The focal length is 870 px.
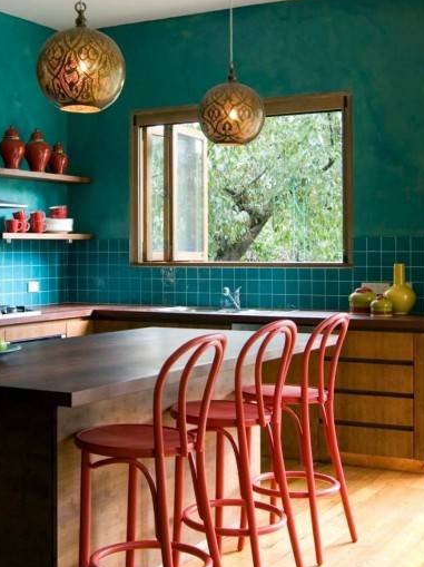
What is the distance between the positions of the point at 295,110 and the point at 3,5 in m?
2.02

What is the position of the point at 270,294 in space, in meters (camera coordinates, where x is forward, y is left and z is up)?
(5.77, -0.39, -0.07)

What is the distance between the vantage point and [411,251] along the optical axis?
17.5ft

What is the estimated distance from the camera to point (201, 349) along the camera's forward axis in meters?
2.52

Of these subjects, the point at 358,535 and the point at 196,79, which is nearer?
the point at 358,535

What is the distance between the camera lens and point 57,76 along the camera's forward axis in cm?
298

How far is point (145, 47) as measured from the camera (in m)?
6.22

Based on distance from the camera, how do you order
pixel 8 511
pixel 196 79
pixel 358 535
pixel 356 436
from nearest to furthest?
1. pixel 8 511
2. pixel 358 535
3. pixel 356 436
4. pixel 196 79

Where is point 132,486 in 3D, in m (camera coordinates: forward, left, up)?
(2.97, 0.27, -0.69)

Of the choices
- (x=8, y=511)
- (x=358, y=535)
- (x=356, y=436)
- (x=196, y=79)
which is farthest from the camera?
(x=196, y=79)

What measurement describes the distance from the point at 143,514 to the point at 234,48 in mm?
3676

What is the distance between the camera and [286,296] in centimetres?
572

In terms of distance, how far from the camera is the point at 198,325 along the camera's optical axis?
533 cm

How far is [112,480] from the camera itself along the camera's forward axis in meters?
2.98

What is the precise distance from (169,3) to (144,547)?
4.02 m

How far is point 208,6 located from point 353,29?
1.01m

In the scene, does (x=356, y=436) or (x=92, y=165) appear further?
(x=92, y=165)

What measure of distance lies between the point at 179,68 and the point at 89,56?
322 centimetres

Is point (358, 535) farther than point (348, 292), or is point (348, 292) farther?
point (348, 292)

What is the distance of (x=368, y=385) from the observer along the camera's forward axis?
4.84m

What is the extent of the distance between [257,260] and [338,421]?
1.44 meters

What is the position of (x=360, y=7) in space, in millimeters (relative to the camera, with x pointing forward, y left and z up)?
(5455, -922, 1719)

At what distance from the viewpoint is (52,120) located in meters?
6.38
